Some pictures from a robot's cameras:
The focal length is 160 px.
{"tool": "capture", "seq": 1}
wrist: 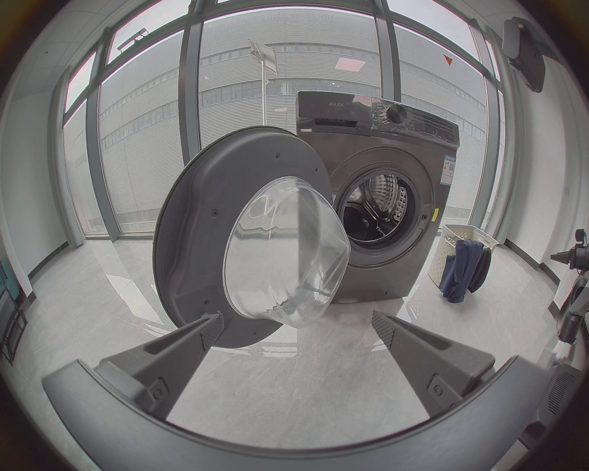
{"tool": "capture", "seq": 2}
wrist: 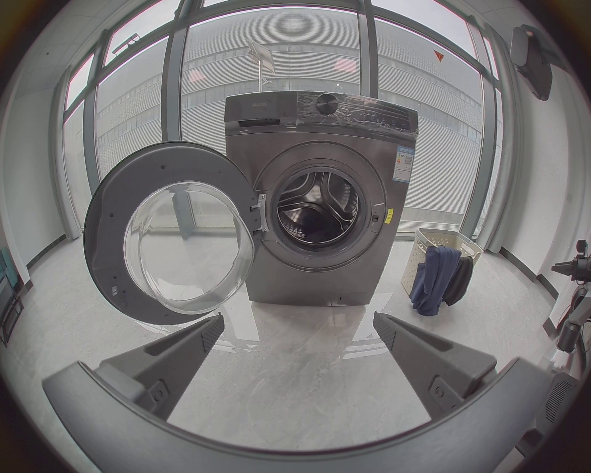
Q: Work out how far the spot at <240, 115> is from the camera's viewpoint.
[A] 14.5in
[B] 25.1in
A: A
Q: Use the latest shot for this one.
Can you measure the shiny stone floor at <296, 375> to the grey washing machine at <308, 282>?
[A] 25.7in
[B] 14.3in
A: B
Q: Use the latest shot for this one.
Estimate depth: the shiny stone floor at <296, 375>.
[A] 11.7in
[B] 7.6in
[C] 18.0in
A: C
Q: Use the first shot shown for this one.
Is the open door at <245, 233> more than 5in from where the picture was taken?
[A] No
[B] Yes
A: B
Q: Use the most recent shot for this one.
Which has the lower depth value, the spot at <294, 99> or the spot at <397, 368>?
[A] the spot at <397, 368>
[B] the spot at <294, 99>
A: B
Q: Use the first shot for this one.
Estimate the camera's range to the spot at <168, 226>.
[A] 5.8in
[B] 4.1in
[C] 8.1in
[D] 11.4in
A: A
